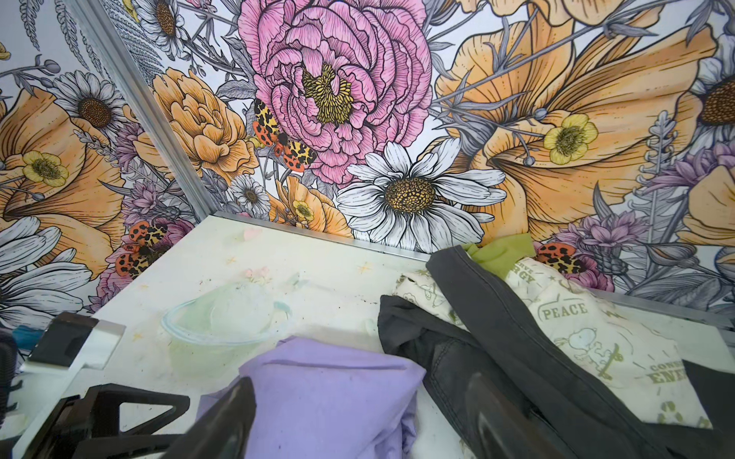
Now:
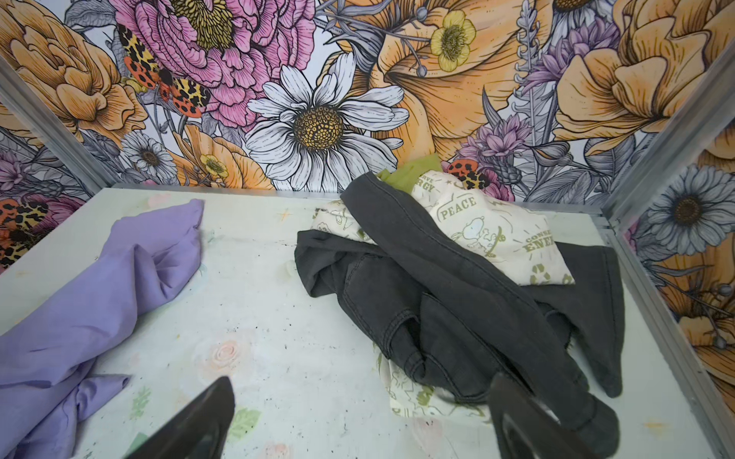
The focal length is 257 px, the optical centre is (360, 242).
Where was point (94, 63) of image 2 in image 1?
[229, 123]
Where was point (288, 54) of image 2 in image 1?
[396, 133]
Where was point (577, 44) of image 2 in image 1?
[723, 156]
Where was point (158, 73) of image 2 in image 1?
[277, 136]
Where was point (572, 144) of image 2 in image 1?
[700, 248]
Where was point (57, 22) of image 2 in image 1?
[210, 93]
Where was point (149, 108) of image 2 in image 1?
[262, 160]
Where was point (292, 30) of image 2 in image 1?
[405, 115]
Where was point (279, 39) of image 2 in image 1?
[390, 121]
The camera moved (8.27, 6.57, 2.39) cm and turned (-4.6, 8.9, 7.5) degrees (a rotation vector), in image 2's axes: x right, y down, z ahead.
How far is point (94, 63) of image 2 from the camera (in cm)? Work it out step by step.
Same point in image 1: (229, 123)
Lens distortion: small, but non-square pixels can throw off triangulation
Depth: about 47.9 cm
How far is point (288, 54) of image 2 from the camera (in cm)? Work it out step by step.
Same point in image 1: (396, 133)
Lens distortion: small, but non-square pixels can throw off triangulation
Depth: about 41.1 cm
